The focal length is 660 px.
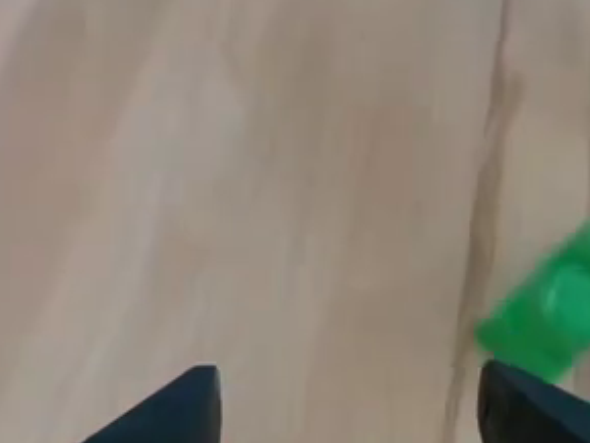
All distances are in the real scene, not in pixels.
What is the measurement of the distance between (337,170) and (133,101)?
81 mm

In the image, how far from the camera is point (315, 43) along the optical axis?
11.15 inches

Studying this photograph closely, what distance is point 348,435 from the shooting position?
213 millimetres

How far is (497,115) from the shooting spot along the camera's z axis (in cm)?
28.8

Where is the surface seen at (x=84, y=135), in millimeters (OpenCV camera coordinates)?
(-76, -31, 241)

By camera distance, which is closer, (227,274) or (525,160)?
(227,274)

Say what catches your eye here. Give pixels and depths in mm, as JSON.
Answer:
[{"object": "green block", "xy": [572, 292], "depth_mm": 215}]

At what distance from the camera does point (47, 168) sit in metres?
0.233

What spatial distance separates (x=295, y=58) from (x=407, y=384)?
139 millimetres

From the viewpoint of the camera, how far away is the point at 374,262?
0.244 m

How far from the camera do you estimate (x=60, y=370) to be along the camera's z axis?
20.3cm

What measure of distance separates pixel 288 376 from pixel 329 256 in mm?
48

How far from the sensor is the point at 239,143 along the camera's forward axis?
0.254 metres

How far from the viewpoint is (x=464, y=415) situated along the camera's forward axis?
0.225 metres

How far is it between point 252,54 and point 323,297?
0.106m

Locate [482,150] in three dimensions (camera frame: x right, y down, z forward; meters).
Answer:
(0.077, -0.029, 0.278)

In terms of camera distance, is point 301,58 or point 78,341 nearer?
point 78,341

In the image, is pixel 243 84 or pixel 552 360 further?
pixel 243 84
